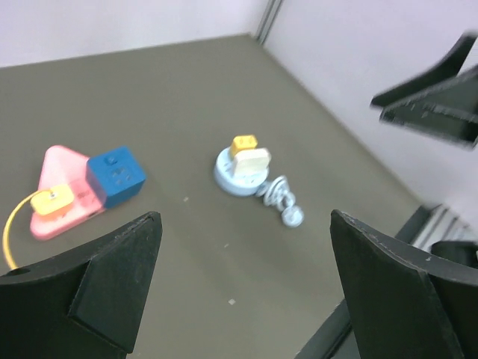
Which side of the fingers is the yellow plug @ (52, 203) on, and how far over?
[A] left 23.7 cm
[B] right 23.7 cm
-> [A]
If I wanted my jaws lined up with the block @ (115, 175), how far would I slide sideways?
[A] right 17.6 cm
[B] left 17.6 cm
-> [B]
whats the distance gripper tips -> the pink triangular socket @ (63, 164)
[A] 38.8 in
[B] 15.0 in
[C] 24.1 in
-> [B]
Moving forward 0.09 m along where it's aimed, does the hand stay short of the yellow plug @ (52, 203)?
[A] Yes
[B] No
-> [A]
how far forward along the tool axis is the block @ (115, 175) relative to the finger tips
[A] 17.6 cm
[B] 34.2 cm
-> [A]
